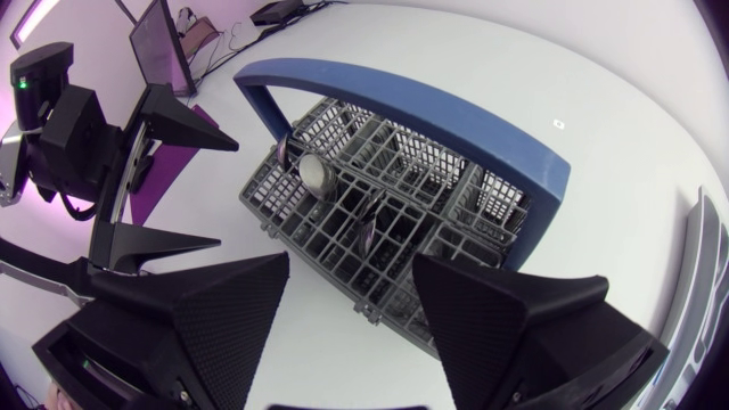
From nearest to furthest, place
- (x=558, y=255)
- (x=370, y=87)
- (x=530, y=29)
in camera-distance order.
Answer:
1. (x=370, y=87)
2. (x=558, y=255)
3. (x=530, y=29)

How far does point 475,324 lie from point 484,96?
379 mm

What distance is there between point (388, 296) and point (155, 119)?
210 mm

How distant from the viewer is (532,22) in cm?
37.4

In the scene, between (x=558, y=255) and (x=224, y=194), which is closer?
(x=558, y=255)

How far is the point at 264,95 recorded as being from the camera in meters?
0.181

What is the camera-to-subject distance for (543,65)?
1.118ft

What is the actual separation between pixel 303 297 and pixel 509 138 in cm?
27.8

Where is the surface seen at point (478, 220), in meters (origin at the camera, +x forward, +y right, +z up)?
(0.149, 0.078, -0.018)

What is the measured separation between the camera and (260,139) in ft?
1.477

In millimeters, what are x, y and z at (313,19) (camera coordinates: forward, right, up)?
(694, -129, 553)

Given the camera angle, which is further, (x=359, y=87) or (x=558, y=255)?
(x=558, y=255)

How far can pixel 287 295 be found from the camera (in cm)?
29.0

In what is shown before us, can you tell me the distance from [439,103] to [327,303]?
0.833 ft

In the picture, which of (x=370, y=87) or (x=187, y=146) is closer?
(x=370, y=87)

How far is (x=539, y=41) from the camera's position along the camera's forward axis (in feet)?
1.227

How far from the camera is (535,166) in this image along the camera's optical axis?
64 mm

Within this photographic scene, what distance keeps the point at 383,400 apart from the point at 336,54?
0.617m

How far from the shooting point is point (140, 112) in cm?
14.2

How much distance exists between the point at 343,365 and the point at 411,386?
76mm

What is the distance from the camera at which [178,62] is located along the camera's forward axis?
0.602 m

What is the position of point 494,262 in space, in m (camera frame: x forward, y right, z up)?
(0.134, 0.084, -0.042)

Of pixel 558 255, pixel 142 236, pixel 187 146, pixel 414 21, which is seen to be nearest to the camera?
pixel 142 236
